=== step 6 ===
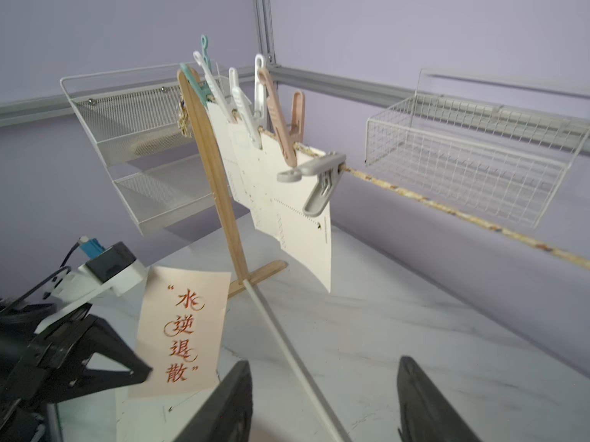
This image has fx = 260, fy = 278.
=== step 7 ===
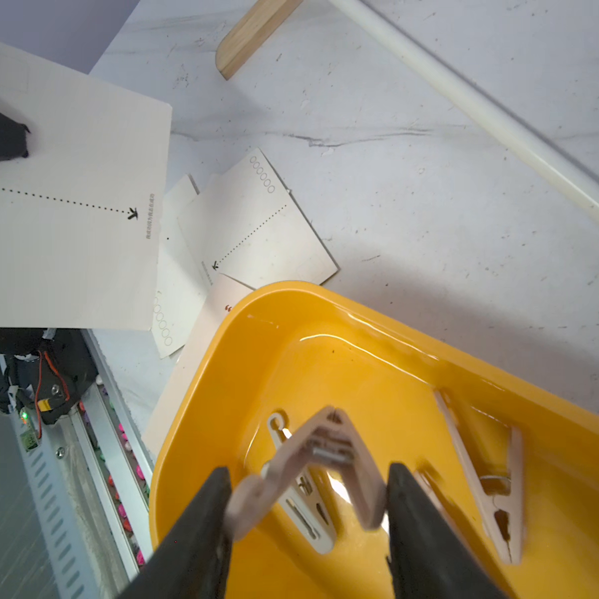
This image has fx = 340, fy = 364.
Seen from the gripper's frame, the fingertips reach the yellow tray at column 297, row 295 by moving 0.5 cm to the left, 0.4 cm up and 10.1 cm forward.
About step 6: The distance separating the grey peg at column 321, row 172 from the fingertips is 10.8 cm.
